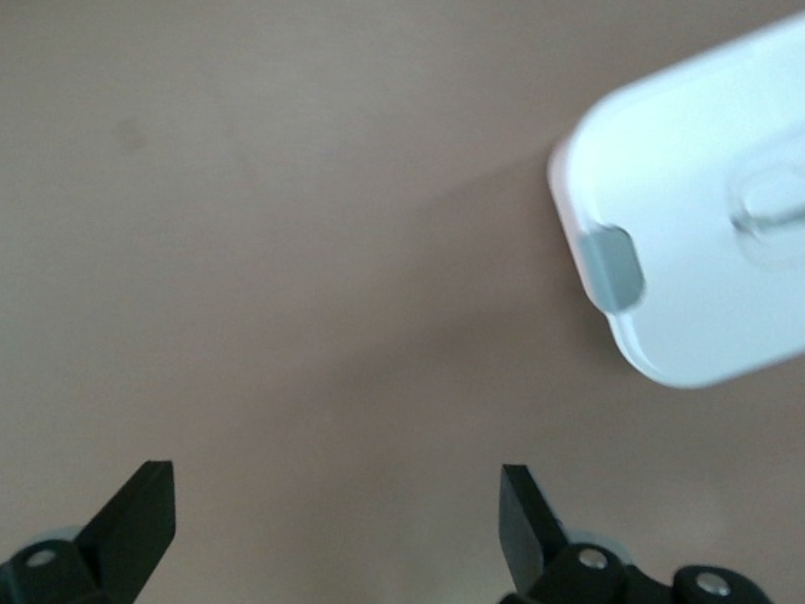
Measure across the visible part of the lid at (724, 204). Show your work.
Physical size: about 24.4 cm
Endpoints: (677, 66), (777, 361)
Size in pixels = sqrt((777 - 677)^2 + (361 - 66)^2) = 311 px
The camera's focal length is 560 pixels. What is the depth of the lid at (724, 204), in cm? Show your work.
Distance = focal length * physical size / size in pixels = 560 * 24.4 / 311 = 43.9 cm
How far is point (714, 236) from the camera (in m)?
0.415
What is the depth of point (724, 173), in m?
0.405
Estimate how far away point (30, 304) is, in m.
0.558
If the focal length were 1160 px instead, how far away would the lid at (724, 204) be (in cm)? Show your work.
Distance = focal length * physical size / size in pixels = 1160 * 24.4 / 311 = 91.0 cm
